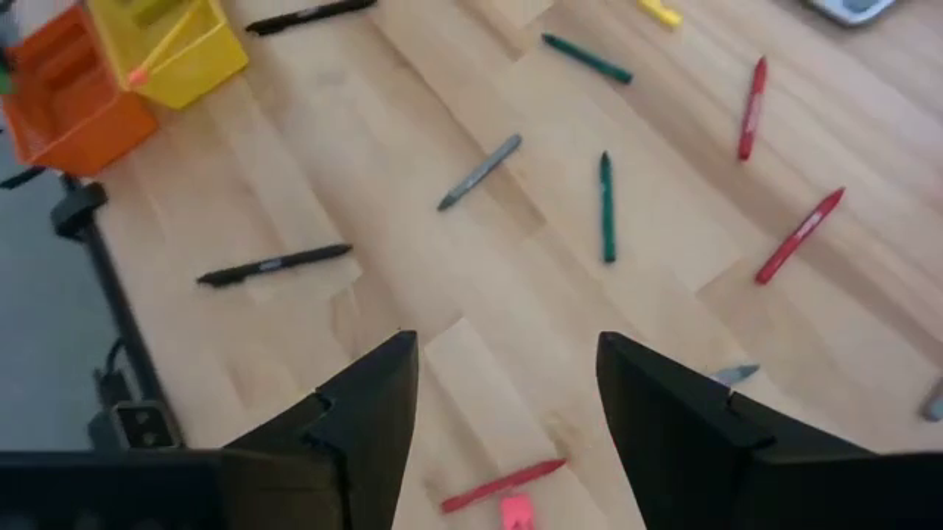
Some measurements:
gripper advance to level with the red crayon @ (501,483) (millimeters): 151
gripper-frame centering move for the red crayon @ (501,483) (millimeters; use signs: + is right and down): [12, 191]
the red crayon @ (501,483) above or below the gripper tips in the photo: below
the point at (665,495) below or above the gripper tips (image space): below
